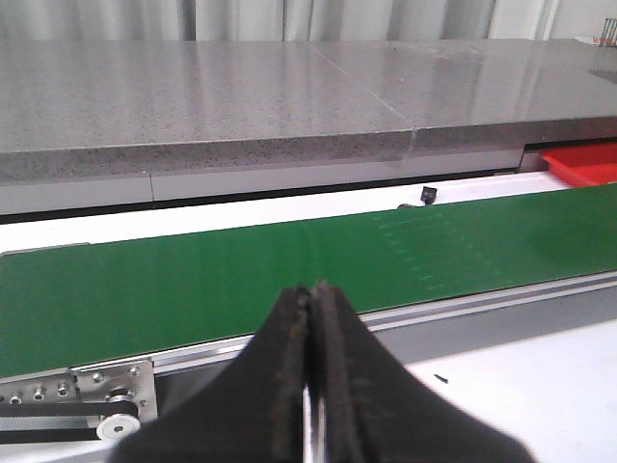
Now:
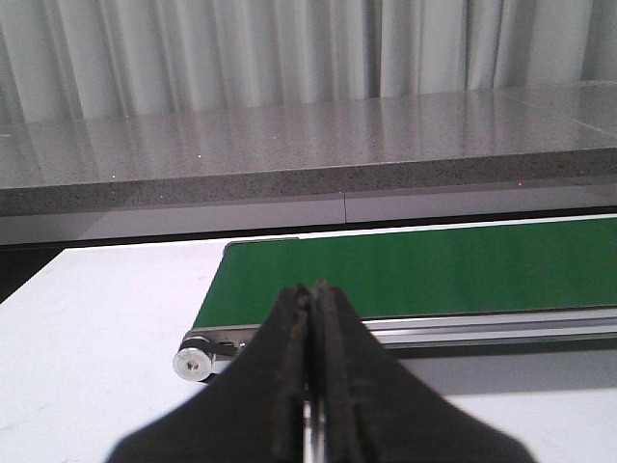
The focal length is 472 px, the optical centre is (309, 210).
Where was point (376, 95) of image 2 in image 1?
[192, 38]
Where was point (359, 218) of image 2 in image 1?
[167, 196]
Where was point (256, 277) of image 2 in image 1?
[34, 302]
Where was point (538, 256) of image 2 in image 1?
[324, 257]
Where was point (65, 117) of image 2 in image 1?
out of view
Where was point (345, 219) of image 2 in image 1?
[153, 197]
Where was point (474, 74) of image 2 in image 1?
[293, 25]
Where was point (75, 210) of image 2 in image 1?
out of view
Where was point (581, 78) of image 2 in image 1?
[387, 35]
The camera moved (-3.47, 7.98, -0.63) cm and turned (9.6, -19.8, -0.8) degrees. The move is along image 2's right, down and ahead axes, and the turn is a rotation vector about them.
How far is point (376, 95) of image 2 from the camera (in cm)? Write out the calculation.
Match in image 1: (192, 38)
Lens distortion: small
Without the rotation = (192, 38) rotated by (-9.6, 19.8, 0.8) degrees = (361, 126)
Shift in y = 126 - 95 = 31 px
Pixels from centre = 126 - 210 = -84 px
Depth = (focal length × move down - pixels from centre × move ahead) / shift = (472 × 7.98 - (-84) × (-0.63)) / 31 = (3766.56 - 52.92) / 31 = 3713.64 / 31 = 119.8 cm
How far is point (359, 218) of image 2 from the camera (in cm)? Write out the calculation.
Match in image 1: (167, 196)
Lens distortion: small
Without the rotation = (167, 196) rotated by (-9.6, 19.8, 0.8) degrees = (334, 274)
Shift in y = 274 - 218 = 56 px
Pixels from centre = 274 - 210 = 64 px
Depth = (focal length × move down - pixels from centre × move ahead) / shift = (472 × 7.98 - 64 × (-0.63)) / 56 = (3766.56 - (-40.32)) / 56 = 3806.88 / 56 = 68.0 cm
